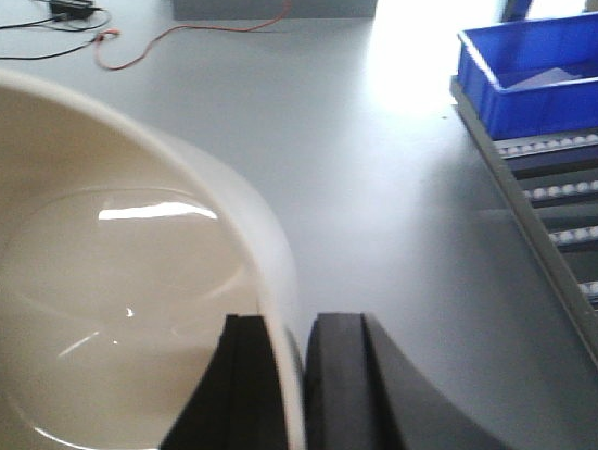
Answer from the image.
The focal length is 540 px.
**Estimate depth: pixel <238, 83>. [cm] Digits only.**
207

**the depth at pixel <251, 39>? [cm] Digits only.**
232

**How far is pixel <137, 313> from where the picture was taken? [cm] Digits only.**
17

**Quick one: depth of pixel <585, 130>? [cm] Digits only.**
148

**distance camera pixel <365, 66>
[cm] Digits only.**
219

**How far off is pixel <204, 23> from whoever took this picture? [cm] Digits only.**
241

